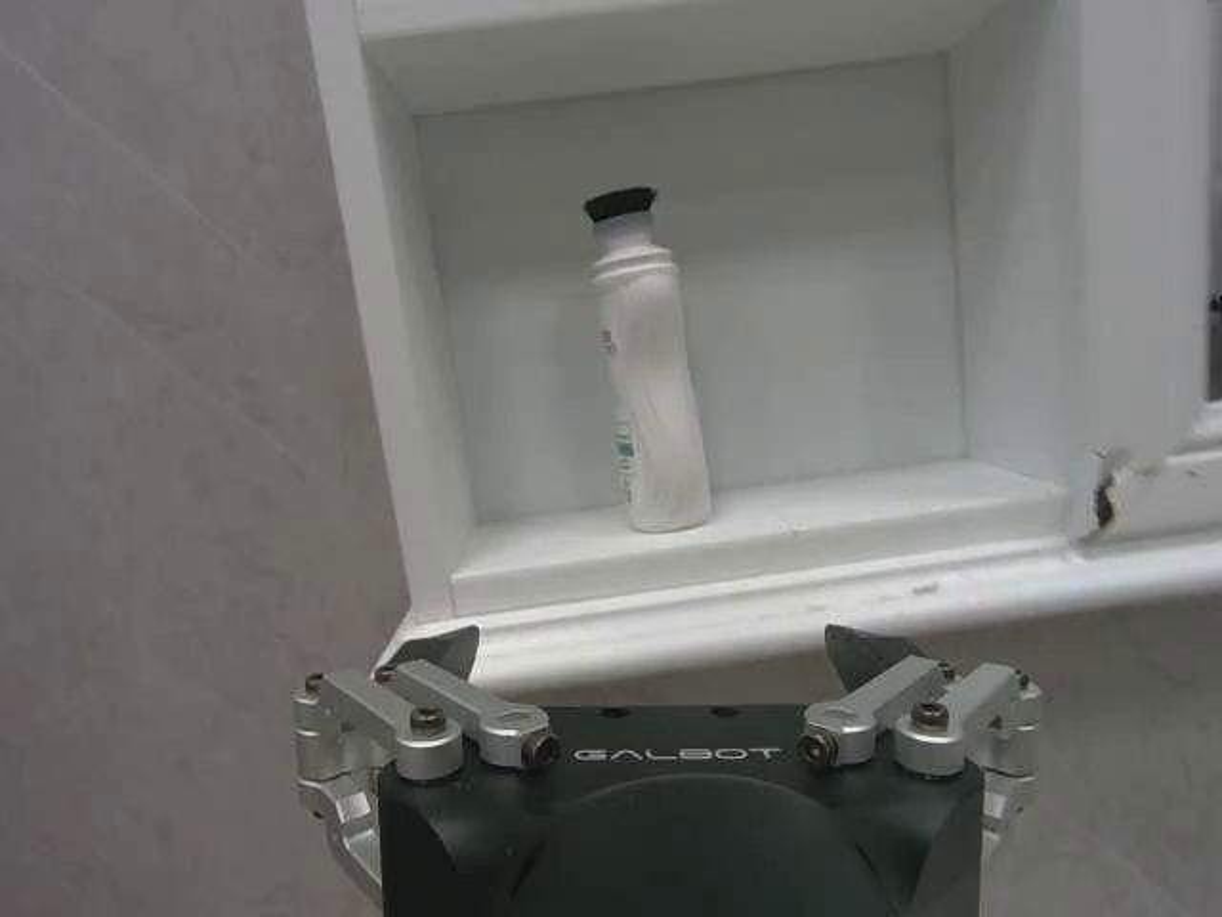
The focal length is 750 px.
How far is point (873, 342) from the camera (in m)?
0.40
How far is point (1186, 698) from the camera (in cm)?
44.2
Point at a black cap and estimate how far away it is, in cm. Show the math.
Location: (619, 203)
Edge pixels: (587, 210), (656, 195)
Span in pixels = sqrt((656 - 587)**2 + (210 - 195)**2) = 71 px
Actual span ~ 3.0 cm
Distance = focal length * actual span / span in pixels = 750 * 3.0 / 71 = 31.7 cm
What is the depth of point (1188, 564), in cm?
30.0
